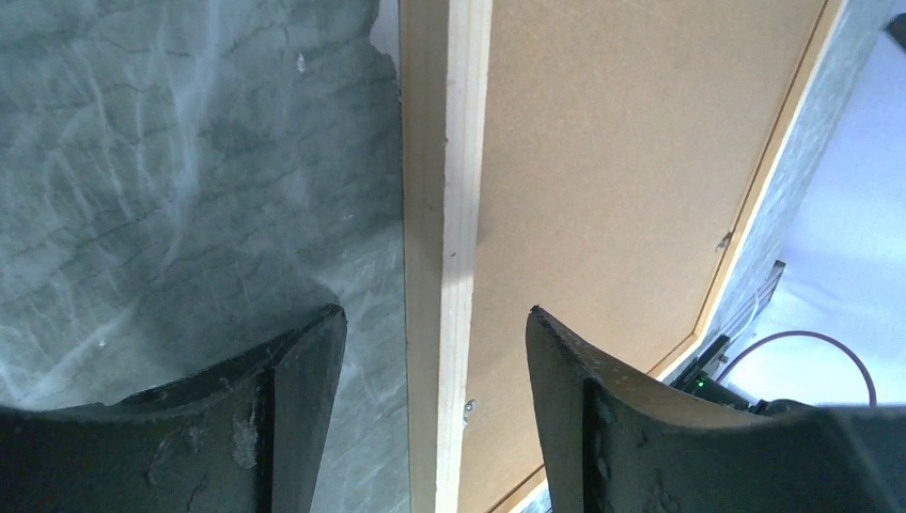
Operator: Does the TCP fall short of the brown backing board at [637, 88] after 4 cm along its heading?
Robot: yes
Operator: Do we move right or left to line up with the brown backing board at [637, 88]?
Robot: right
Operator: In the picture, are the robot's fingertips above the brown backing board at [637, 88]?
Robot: no
